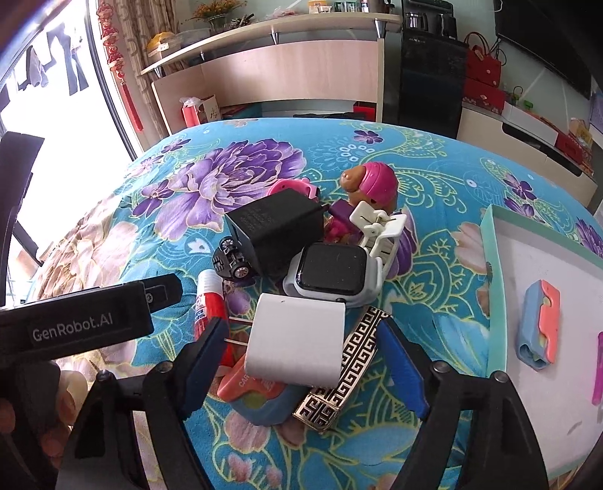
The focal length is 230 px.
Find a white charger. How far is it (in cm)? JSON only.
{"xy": [296, 337], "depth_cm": 9.7}
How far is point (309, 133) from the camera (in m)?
0.314
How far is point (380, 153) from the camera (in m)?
0.260
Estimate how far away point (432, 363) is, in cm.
7.2
